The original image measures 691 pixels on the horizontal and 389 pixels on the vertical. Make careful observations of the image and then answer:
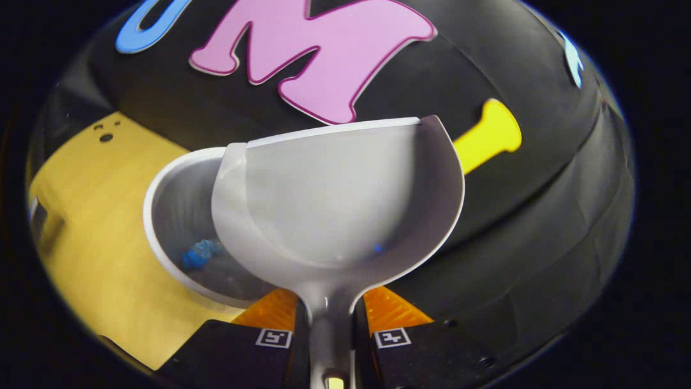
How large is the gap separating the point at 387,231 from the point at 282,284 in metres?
0.085

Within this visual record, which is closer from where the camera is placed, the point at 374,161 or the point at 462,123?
the point at 374,161

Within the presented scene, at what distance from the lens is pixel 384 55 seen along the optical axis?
0.257 m

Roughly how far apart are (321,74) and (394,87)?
5.10 inches

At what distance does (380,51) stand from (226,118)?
356 millimetres

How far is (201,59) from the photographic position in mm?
238

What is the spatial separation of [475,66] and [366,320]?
0.437 metres

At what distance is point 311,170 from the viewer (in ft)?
0.520

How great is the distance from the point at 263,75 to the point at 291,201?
0.999ft

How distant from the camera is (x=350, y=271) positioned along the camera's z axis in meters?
0.131

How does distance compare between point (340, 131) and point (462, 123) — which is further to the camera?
point (462, 123)

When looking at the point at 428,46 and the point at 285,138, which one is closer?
the point at 285,138

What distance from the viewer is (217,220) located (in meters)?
0.128

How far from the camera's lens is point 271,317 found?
8.1 cm

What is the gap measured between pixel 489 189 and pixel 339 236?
527 mm

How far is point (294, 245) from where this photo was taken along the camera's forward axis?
0.147 m

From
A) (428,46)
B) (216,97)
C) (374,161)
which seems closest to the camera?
(374,161)

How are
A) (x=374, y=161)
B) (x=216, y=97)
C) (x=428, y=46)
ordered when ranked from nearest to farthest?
(x=374, y=161)
(x=428, y=46)
(x=216, y=97)

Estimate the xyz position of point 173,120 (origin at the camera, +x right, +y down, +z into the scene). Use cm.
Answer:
(-46.5, -22.8, 37.0)

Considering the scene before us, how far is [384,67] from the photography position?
0.276 meters

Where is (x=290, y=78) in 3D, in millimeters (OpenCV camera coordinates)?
(-93, -235, 299)

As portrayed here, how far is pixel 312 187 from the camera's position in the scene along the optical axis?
0.156m

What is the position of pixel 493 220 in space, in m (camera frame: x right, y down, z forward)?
(0.490, 0.101, 0.536)
